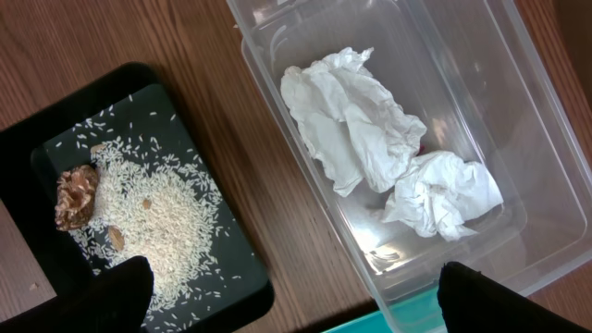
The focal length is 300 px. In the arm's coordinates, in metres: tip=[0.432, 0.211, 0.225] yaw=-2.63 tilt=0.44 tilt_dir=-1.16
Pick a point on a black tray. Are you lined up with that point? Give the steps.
Black tray: pixel (128, 89)
Spot straight below the gripper: (286, 194)
Offset right in the image ~ -0.164 m
Offset up in the image ~ 0.108 m
Image right, in the arm's axes = (cos(yaw), sin(yaw)) = (cos(-2.63), sin(-2.63)) = (-0.872, -0.490)
Image up, in the arm's axes = (-sin(yaw), cos(yaw)) = (0.490, -0.872)
Move = offset right * image right + offset up * image up = -0.164 * (-0.872, -0.490) + 0.108 * (0.490, -0.872) = (0.196, -0.014) m
Target = tip + move = (0.432, 0.211) + (0.196, -0.014) = (0.628, 0.197) m
Length of the move = sqrt(0.196**2 + (-0.014)**2) = 0.196 m
Lined up (within 0.02 m)? 0.196 >= 0.02, so no
